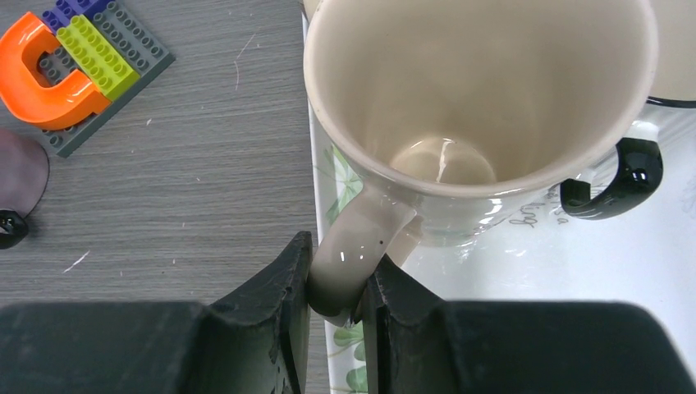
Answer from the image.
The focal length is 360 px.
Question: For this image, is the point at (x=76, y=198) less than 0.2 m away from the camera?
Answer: no

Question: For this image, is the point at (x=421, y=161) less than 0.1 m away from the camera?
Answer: no

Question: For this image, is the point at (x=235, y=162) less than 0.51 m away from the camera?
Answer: yes

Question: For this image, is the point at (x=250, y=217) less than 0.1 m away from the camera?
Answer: no

